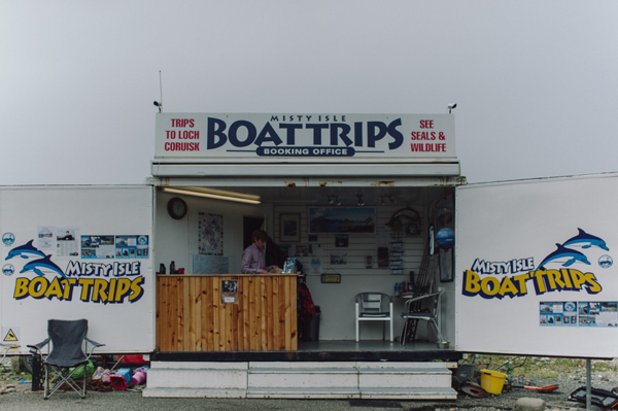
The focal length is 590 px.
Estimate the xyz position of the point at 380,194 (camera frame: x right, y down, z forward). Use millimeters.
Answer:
(1156, -183, 9500)

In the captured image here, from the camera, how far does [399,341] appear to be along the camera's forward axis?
9.36 meters

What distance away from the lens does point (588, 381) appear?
698cm

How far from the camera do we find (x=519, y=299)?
24.3 feet

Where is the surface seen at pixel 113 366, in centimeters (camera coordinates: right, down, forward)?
(-316, 260, 952)

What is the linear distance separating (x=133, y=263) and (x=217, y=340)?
1.52 m

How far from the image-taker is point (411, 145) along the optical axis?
7957 mm

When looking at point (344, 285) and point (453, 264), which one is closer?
point (453, 264)

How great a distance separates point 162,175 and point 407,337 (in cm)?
450

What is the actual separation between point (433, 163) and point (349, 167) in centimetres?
112

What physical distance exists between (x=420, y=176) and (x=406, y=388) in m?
2.76

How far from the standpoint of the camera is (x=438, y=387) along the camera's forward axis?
7.58m

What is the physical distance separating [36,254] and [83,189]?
42.4 inches

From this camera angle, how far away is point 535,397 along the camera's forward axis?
826 centimetres

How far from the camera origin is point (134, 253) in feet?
25.5

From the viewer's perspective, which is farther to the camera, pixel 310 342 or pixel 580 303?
pixel 310 342

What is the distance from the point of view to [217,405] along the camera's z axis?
716 centimetres

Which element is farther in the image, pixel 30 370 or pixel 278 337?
pixel 30 370

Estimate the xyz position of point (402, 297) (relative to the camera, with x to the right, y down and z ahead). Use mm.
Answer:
(1577, 1551, 9953)

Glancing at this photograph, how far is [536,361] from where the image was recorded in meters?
12.1

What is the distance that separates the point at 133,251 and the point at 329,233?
145 inches
